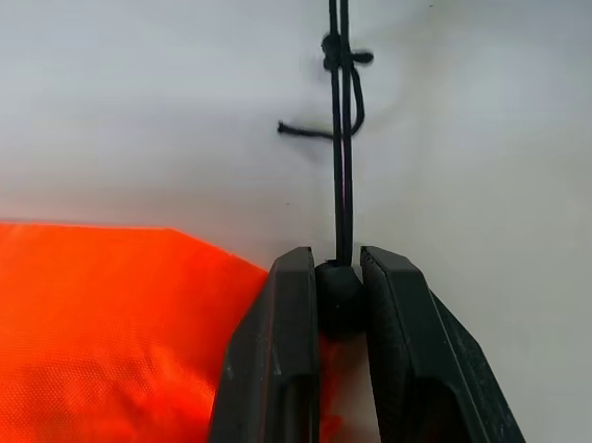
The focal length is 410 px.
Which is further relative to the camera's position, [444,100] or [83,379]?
[444,100]

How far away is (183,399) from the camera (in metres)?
0.078

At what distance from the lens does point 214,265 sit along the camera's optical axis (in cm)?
10.0

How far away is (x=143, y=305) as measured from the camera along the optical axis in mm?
91

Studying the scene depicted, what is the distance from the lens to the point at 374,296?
82 mm

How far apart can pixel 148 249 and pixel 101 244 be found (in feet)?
0.039

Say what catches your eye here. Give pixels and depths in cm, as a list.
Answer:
- knot (339, 56): 12.4 cm

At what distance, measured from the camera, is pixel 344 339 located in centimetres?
9.1

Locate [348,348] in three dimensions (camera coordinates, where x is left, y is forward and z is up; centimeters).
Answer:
(-1.2, 9.3, -2.9)

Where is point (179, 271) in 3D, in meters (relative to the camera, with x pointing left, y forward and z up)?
(0.028, 0.097, -0.012)

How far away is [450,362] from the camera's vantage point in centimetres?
6.2

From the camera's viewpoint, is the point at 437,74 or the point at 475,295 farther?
the point at 437,74

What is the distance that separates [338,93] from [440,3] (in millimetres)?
51

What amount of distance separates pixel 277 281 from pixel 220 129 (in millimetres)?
68

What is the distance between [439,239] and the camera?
0.104m

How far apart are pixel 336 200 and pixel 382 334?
4.3 cm

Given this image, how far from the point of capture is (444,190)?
0.111 metres

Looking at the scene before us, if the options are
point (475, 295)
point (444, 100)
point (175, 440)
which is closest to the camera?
point (175, 440)
